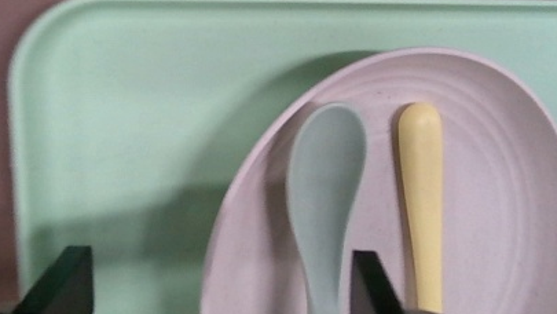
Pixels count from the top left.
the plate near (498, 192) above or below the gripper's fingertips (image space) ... above
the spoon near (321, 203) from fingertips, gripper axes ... right: 1.5 in, up: 0.4 in, forward: 2.0 in
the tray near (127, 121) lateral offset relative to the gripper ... left: 1.6 in
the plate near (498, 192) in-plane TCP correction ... right: 5.2 in, up: 0.0 in
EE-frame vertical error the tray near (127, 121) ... up: 1.7 in
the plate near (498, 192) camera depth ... 10.4 in
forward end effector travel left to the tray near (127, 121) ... 1.9 in
